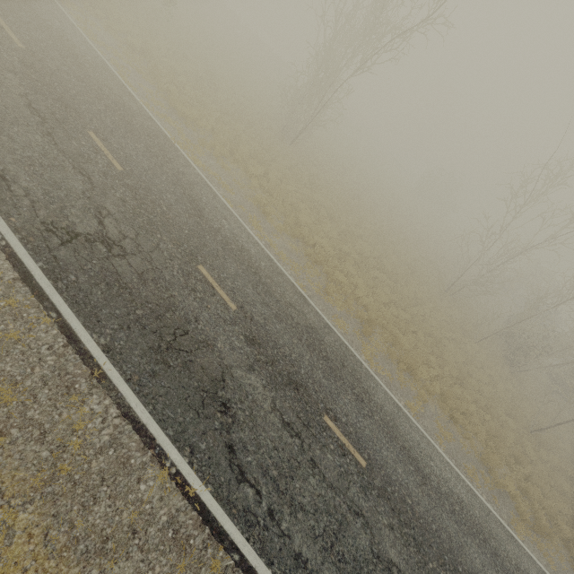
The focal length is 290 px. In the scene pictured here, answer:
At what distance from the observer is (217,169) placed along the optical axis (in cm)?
1370

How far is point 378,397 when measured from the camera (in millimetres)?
10477

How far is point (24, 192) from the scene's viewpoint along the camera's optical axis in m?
6.91

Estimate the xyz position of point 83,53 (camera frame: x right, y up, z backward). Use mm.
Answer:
(-8599, 9890, -12148)

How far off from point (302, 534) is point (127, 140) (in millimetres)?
12961

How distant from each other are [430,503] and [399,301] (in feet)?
34.1

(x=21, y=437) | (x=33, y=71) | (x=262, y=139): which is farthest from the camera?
(x=262, y=139)

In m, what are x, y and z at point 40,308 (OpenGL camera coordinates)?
(-5.00, -0.45, -5.83)

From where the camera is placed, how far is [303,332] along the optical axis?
396 inches

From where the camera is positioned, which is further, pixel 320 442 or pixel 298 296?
pixel 298 296

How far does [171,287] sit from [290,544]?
646cm

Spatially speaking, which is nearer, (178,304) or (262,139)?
(178,304)

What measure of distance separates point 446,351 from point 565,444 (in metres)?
12.9

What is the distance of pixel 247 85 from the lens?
24.9 metres

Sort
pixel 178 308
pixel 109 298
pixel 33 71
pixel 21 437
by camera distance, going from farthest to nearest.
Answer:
pixel 33 71 > pixel 178 308 > pixel 109 298 > pixel 21 437

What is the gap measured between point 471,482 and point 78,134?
1864 cm

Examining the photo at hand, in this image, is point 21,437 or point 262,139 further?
point 262,139

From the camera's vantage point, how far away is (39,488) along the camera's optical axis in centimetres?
445

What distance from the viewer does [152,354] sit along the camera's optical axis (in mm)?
6480

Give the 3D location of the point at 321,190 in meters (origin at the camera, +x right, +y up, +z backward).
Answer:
(2.45, 6.83, -20.33)

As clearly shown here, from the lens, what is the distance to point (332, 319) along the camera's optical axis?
12039mm

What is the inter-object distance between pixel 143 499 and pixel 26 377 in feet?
9.90

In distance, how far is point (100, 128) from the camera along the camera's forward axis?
9820 millimetres
